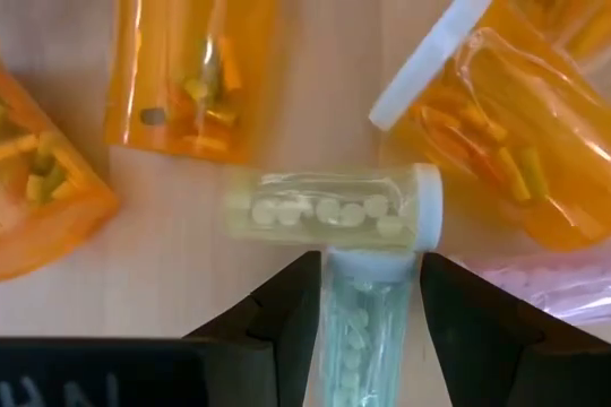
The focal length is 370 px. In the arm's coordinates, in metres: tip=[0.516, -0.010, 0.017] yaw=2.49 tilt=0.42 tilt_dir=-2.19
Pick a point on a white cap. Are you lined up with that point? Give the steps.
White cap: at (430, 193)
Where the gripper would land: (373, 271)
Gap right in the picture ≈ 0.015 m
Gap up in the picture ≈ 0.022 m
Picture right, in the arm's axes = (cos(yaw), sin(yaw)) = (cos(2.49), sin(2.49)) = (-0.795, 0.606)
Picture up, in the arm's axes = (-sin(yaw), cos(yaw)) = (-0.606, -0.795)
Move = gap right × picture right + gap up × picture up = 0.015 × (-0.795, 0.606) + 0.022 × (-0.606, -0.795) = (-0.025, -0.008) m
New position = tip + move = (0.516, -0.010) + (-0.025, -0.008) = (0.491, -0.018) m
Length of the move = √((-0.025)² + (-0.008)²) = 0.026 m
Lined up (within 0.02 m)? 0.026 ≥ 0.02, so no
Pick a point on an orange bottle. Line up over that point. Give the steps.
Orange bottle: at (488, 103)
Where the gripper would land: (373, 271)
Gap right in the picture ≈ 0.030 m
Gap up in the picture ≈ 0.045 m
Picture right, in the arm's axes = (cos(yaw), sin(yaw)) = (cos(2.49), sin(2.49)) = (-0.795, 0.606)
Picture up, in the arm's axes = (-sin(yaw), cos(yaw)) = (-0.606, -0.795)
Move = gap right × picture right + gap up × picture up = 0.030 × (-0.795, 0.606) + 0.045 × (-0.606, -0.795) = (-0.051, -0.018) m
New position = tip + move = (0.516, -0.010) + (-0.051, -0.018) = (0.465, -0.028) m
Length of the move = √((-0.051)² + (-0.018)²) = 0.054 m
Lined up already (within 0.02 m)? 0.054 ≥ 0.02, so no
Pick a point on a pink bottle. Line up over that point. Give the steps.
Pink bottle: at (599, 284)
Where the gripper would land: (373, 271)
Gap right in the picture ≈ 0.071 m
Gap up in the picture ≈ -0.005 m
Picture right, in the arm's axes = (cos(yaw), sin(yaw)) = (cos(2.49), sin(2.49)) = (-0.795, 0.606)
Picture up, in the arm's axes = (-sin(yaw), cos(yaw)) = (-0.606, -0.795)
Move = gap right × picture right + gap up × picture up = 0.071 × (-0.795, 0.606) + (-0.005) × (-0.606, -0.795) = (-0.053, 0.047) m
New position = tip + move = (0.516, -0.010) + (-0.053, 0.047) = (0.463, 0.037) m
Length of the move = √((-0.053)² + 0.047²) = 0.071 m
Lined up already (within 0.02 m)? 0.071 ≥ 0.02, so no
